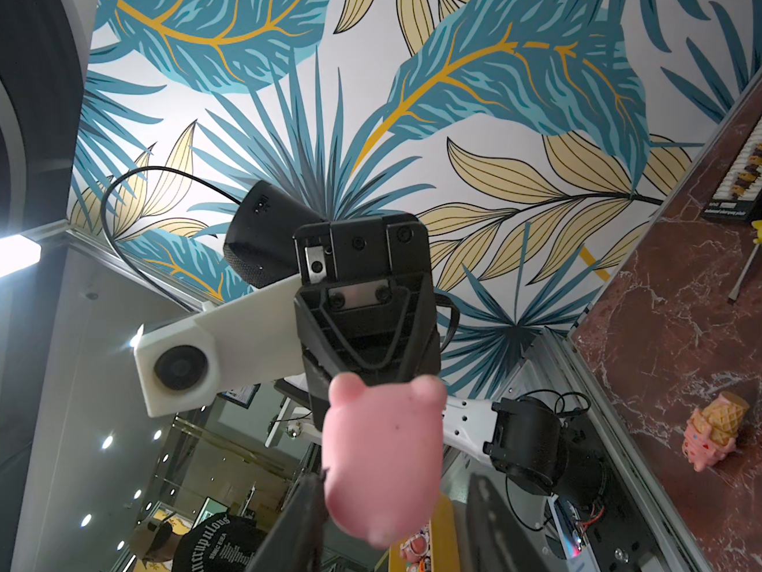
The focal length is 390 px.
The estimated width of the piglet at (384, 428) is 31 mm.
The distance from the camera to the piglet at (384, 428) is 100 mm.
